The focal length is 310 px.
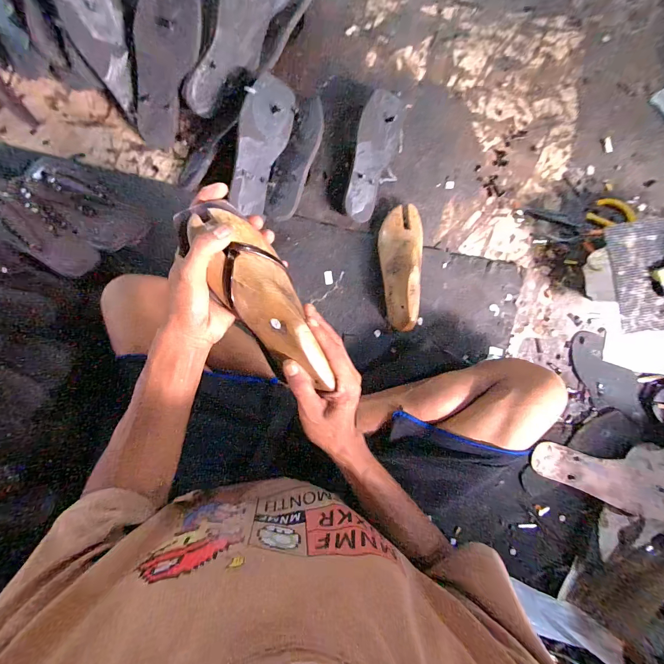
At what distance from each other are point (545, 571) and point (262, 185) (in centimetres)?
87.8

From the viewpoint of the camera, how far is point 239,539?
11.23 inches

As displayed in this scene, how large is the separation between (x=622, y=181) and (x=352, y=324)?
2.031 feet

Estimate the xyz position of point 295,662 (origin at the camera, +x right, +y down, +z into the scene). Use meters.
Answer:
(-0.021, 0.187, 0.175)

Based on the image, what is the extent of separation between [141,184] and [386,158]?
1.557 feet

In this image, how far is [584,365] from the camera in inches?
23.79

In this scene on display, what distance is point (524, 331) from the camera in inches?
23.58

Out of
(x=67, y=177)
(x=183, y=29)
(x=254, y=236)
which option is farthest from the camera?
(x=67, y=177)

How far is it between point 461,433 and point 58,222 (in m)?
0.72

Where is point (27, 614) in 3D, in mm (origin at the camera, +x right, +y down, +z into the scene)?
(-196, 182, 200)

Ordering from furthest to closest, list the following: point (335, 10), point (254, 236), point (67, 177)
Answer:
point (335, 10)
point (67, 177)
point (254, 236)

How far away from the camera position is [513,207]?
612mm

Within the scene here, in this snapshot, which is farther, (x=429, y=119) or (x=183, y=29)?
(x=429, y=119)

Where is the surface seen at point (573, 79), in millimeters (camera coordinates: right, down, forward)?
(489, -512, 629)

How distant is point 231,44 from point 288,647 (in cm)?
74.5

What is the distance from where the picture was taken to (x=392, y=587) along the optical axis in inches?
10.47

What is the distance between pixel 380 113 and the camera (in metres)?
0.57

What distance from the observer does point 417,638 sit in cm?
22.7

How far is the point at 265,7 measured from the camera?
1.682ft

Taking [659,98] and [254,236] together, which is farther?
[659,98]

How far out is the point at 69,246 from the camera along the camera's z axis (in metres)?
0.51

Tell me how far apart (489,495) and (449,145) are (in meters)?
0.68
